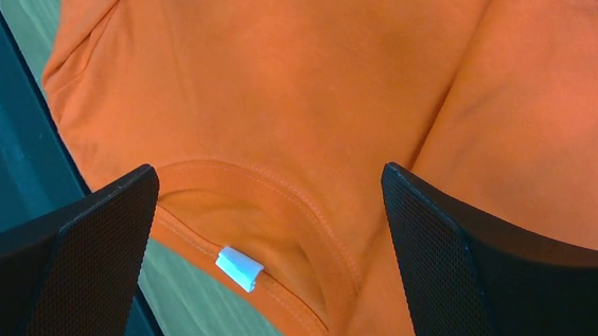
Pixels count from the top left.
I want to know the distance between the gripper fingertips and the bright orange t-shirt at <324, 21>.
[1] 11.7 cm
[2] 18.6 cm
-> [1] 11.7 cm
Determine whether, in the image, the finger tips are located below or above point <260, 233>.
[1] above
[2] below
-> [1] above
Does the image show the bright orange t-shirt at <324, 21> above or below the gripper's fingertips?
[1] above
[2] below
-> [1] above
